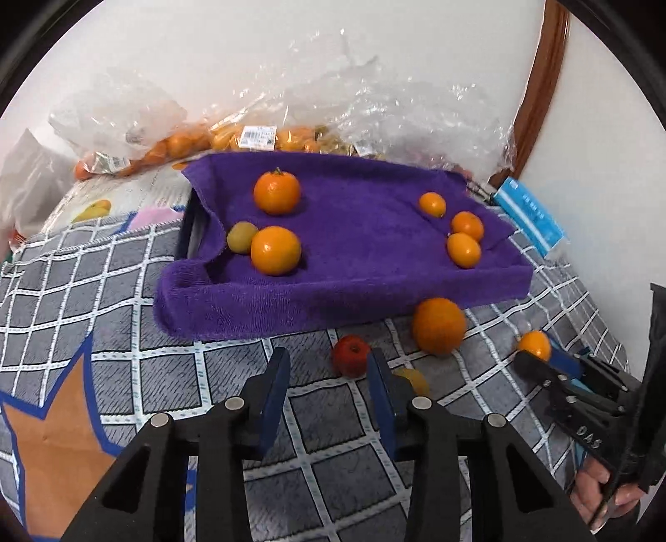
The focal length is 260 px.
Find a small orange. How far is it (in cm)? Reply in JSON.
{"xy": [534, 345], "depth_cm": 15.1}
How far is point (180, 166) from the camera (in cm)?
27.3
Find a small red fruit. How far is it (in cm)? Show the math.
Position in the image: (351, 355)
Edges: (345, 376), (354, 335)
Apparent size = sqrt((354 - 345)**2 + (376 - 335)**2) = 42 px
Real size ~ 2.4 cm
Depth = focal length * real size / apparent size = 260 * 2.4 / 42 = 14.9 cm
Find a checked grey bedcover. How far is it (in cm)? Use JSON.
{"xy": [137, 334], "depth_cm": 12.6}
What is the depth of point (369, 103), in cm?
32.1
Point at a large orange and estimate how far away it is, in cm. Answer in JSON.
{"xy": [439, 326], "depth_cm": 15.2}
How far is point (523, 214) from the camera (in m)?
0.336
